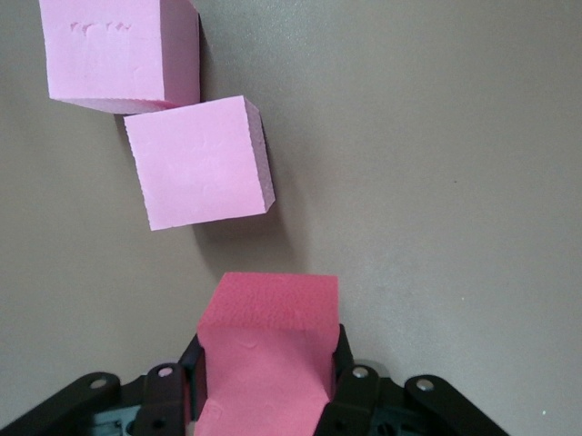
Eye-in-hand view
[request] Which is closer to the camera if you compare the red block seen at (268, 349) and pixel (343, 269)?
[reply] Looks like the red block seen at (268, 349).
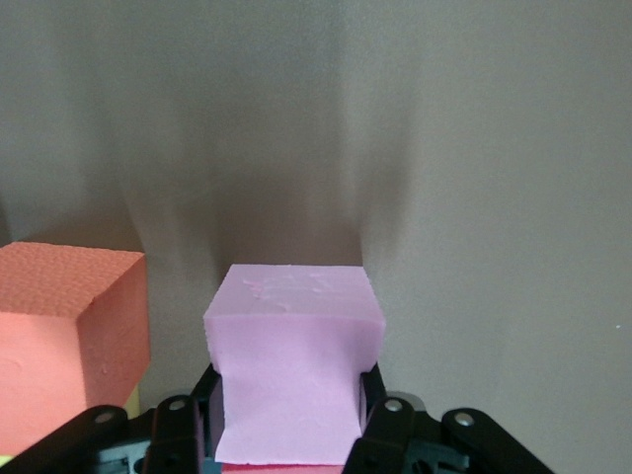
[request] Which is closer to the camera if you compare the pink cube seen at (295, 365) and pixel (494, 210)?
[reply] Looks like the pink cube seen at (295, 365).
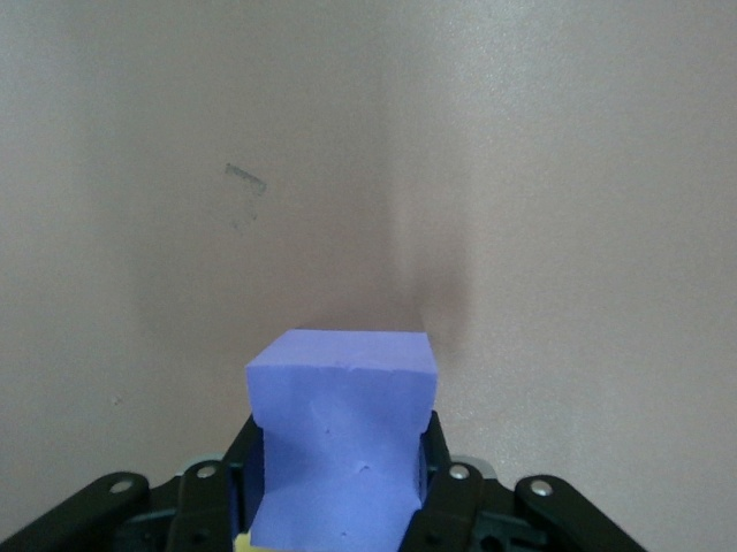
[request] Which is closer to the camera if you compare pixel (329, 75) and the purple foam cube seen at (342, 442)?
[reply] Looks like the purple foam cube seen at (342, 442).
